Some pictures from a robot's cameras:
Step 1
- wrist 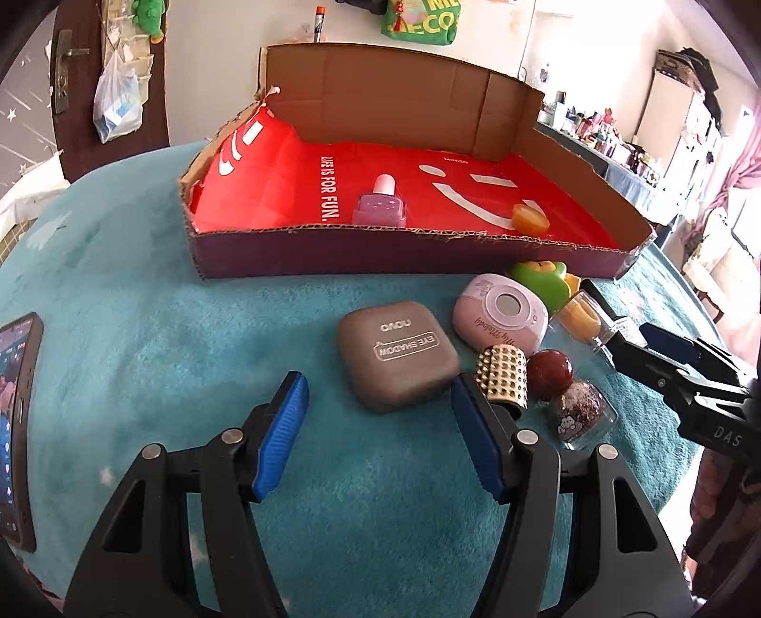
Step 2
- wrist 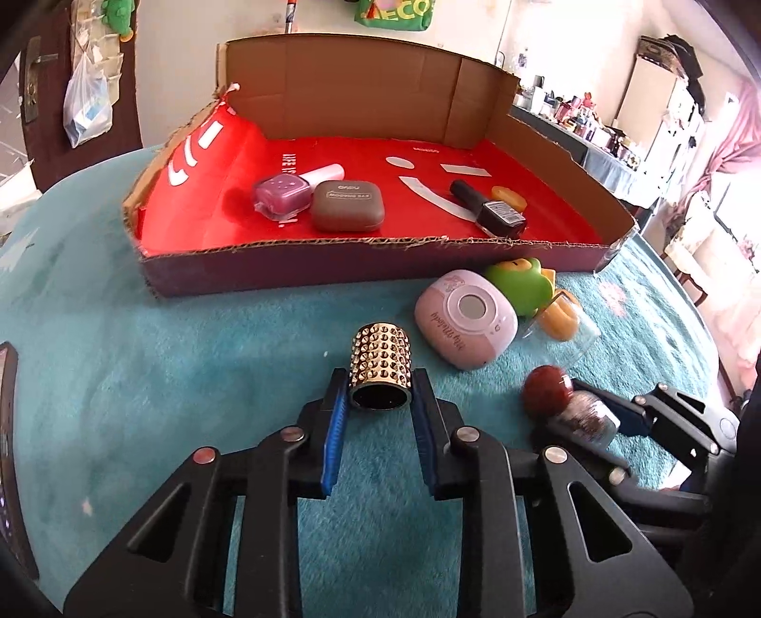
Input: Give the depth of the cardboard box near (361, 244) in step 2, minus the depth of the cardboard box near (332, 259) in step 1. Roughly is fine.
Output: -0.03 metres
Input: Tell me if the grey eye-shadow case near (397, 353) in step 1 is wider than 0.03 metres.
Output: yes
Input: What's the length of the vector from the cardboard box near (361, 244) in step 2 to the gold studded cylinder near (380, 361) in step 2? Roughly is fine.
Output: 0.05 metres
